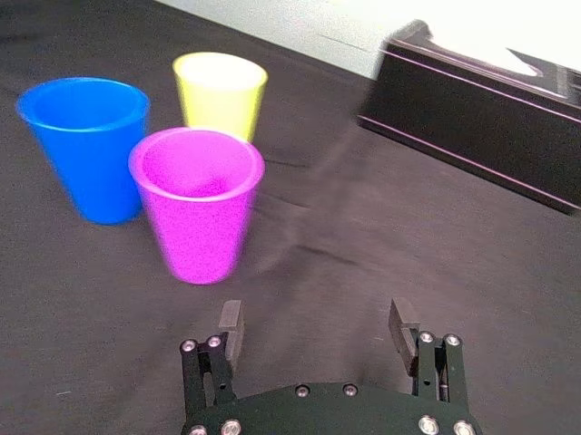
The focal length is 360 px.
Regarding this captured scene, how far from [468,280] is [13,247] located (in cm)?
31.5

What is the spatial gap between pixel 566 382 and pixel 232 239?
0.739ft

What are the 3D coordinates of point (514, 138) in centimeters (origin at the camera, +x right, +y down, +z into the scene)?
(20.9, -8.1, 33.7)

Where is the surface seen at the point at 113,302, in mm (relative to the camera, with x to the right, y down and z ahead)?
(-106, 47, 209)

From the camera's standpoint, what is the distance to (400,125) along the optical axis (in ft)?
1.267

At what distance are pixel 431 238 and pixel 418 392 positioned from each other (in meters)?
0.181

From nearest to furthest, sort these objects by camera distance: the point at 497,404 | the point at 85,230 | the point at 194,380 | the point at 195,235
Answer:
the point at 194,380 → the point at 195,235 → the point at 497,404 → the point at 85,230

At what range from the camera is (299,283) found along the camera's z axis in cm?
24.2

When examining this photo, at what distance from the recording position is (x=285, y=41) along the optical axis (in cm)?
82.1

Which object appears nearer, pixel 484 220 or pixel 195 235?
pixel 195 235

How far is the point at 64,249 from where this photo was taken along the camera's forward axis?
22.9cm

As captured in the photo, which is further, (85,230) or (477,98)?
(477,98)

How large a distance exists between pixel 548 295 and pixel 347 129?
0.249m

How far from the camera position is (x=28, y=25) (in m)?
0.458

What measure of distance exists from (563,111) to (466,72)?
0.289 ft

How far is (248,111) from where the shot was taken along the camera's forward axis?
0.884 ft

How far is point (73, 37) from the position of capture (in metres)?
0.456

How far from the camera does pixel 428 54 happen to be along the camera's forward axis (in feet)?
1.098

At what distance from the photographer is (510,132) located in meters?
0.335

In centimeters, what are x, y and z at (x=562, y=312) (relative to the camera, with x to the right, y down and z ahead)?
(19.9, 6.6, 26.3)

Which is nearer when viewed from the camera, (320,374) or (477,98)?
(320,374)

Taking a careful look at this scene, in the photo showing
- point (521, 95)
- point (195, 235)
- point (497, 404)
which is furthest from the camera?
point (521, 95)

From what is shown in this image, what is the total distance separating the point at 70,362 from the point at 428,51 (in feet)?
1.233
